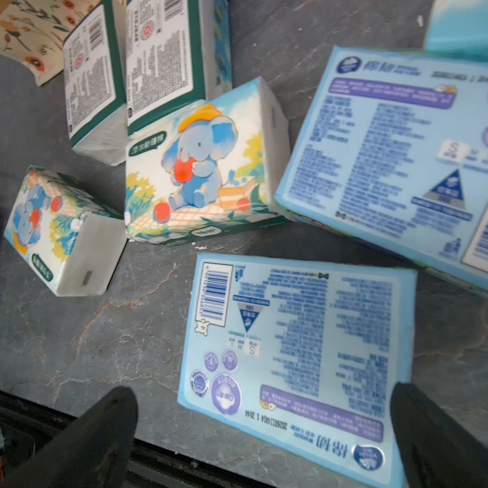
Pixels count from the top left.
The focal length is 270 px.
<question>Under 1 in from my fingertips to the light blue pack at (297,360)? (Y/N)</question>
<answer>N.</answer>
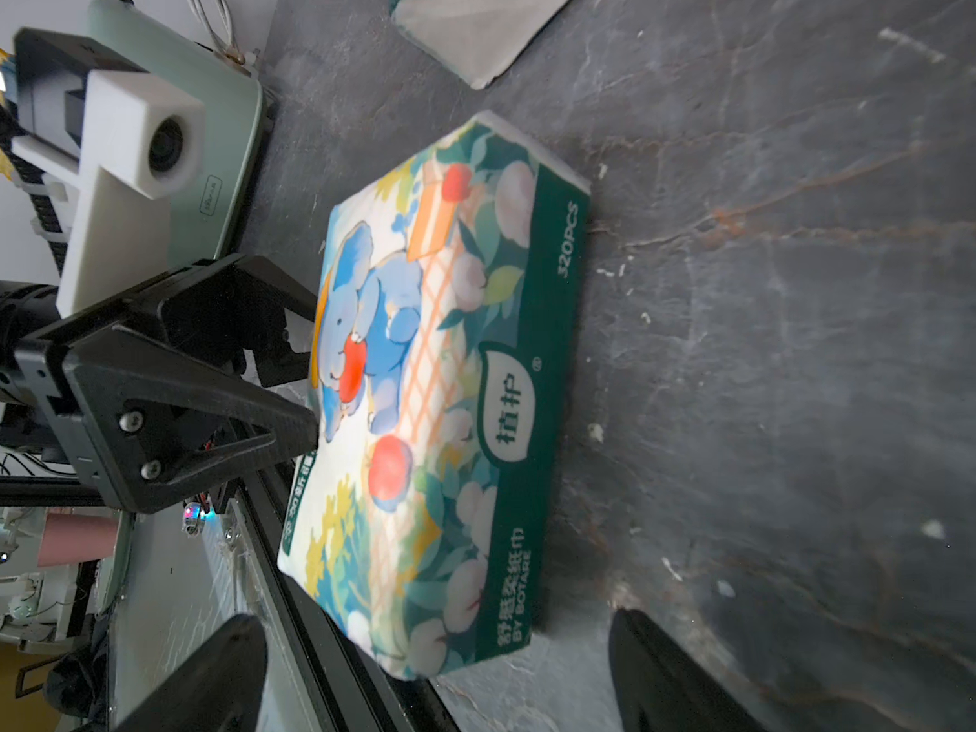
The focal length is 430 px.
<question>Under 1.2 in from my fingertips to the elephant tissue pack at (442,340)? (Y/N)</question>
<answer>N.</answer>
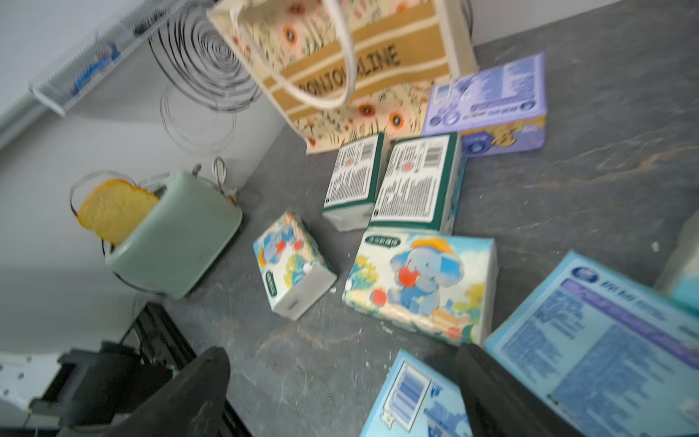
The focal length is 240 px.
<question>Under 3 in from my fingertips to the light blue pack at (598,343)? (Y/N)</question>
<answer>N.</answer>
